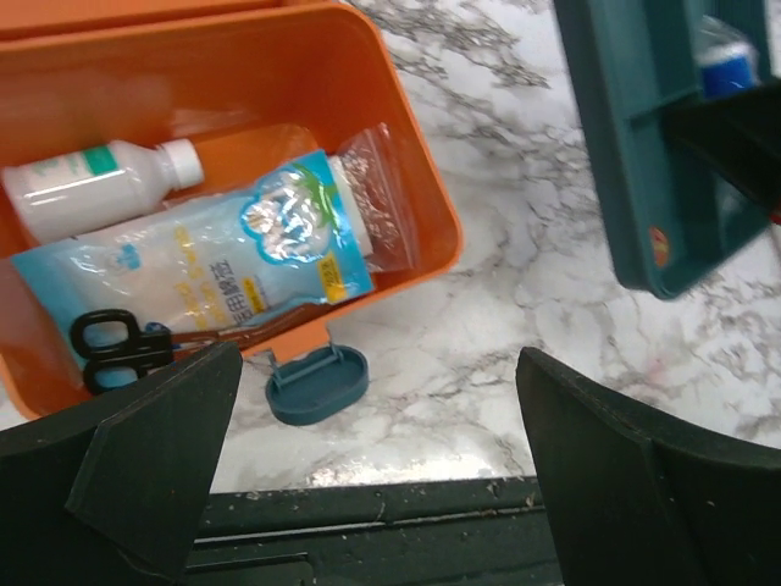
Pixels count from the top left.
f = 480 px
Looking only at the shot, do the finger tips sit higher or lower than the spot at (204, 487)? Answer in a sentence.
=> The finger tips are higher in the shot.
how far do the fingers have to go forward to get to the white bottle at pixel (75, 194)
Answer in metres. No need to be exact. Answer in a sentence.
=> The along-axis distance from the fingertips to the white bottle at pixel (75, 194) works out to 0.13 metres.
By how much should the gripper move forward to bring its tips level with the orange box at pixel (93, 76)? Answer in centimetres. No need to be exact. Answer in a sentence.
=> In the pointing direction, the distance still to close between the jaws and the orange box at pixel (93, 76) is 14 centimetres.
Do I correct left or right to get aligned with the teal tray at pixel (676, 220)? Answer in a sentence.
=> With the gripper as reference, the teal tray at pixel (676, 220) sits to the right.
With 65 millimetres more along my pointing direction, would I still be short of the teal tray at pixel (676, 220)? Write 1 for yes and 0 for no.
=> 1
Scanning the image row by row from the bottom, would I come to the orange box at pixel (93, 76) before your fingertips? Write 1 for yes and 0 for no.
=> 0.
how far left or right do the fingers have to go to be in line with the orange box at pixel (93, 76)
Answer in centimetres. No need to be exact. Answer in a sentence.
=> The side-to-side move that centers the gripper on the orange box at pixel (93, 76) is 14 centimetres left.
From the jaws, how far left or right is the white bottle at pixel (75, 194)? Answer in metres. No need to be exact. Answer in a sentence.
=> With respect to the gripper tips, the lateral displacement of the white bottle at pixel (75, 194) is 0.17 metres left.
